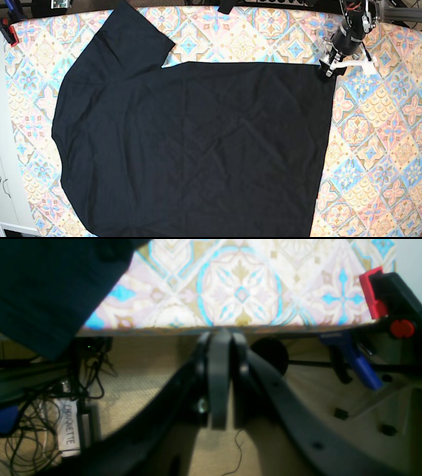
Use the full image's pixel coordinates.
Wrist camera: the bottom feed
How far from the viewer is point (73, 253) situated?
17.1 cm

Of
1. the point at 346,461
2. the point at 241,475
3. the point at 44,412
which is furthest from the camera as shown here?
the point at 241,475

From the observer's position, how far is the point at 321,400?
1199 mm

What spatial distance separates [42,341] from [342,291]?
0.287 m

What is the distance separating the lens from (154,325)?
0.191 metres

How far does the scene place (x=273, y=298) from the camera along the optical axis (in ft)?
0.722

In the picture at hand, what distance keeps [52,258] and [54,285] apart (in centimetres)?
1.9

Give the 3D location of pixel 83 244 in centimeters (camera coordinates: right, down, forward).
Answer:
(-9.4, -8.4, 17.2)

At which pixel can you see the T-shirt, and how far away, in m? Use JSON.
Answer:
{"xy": [34, 277], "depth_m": 0.165}

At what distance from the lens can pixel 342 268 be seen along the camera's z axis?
9.48 inches

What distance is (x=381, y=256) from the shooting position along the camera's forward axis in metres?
0.256

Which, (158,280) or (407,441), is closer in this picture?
(158,280)

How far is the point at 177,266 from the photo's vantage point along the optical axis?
0.637 ft

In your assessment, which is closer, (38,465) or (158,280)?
(158,280)

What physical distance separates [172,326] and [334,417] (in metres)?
1.322

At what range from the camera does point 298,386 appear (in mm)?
1156

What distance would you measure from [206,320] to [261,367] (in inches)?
4.87

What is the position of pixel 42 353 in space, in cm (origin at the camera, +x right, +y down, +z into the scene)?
(-12.4, -0.3, 17.1)
